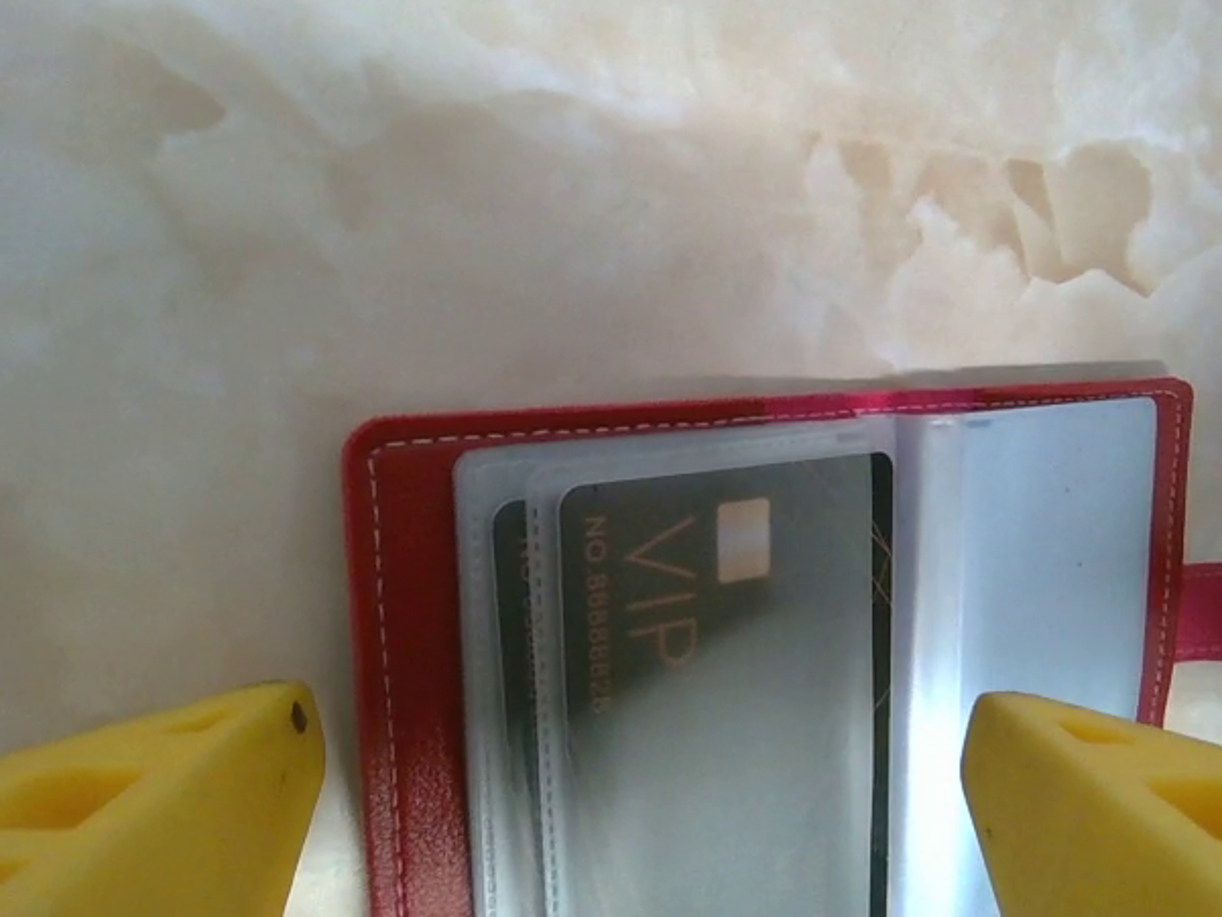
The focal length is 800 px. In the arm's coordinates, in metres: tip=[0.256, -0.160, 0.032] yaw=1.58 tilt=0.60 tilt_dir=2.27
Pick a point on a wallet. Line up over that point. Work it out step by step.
Wallet: at (680, 647)
Spot straight below the gripper: (593, 684)
Offset right in the picture: about 0.014 m
Offset up in the picture: about 0.003 m
Picture right, in the arm's axes = (cos(yaw), sin(yaw)) = (cos(1.58), sin(1.58)) = (-0.009, 1.000)
Picture up, in the arm's axes = (-sin(yaw), cos(yaw)) = (-1.000, -0.009)
Move = offset right * picture right + offset up * picture up = 0.014 * (-0.009, 1.000) + 0.003 * (-1.000, -0.009) = (-0.003, 0.014) m
New position = tip + move = (0.256, -0.160) + (-0.003, 0.014) = (0.253, -0.146) m
Length of the move = sqrt((-0.003)^2 + 0.014^2) = 0.014 m
Already lined up (within 0.02 m)? 0.014 < 0.02, so yes
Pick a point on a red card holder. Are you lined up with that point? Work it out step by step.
Red card holder: at (399, 511)
Spot straight below the gripper: (593, 684)
Offset right in the picture: about -0.024 m
Offset up in the picture: about 0.025 m
Picture right, in the arm's axes = (cos(yaw), sin(yaw)) = (cos(1.58), sin(1.58)) = (-0.009, 1.000)
Picture up, in the arm's axes = (-sin(yaw), cos(yaw)) = (-1.000, -0.009)
Move = offset right * picture right + offset up * picture up = -0.024 * (-0.009, 1.000) + 0.025 * (-1.000, -0.009) = (-0.025, -0.024) m
New position = tip + move = (0.256, -0.160) + (-0.025, -0.024) = (0.231, -0.184) m
Length of the move = sqrt((-0.025)^2 + (-0.024)^2) = 0.035 m
Lined up (within 0.02 m)? 0.035 >= 0.02, so no
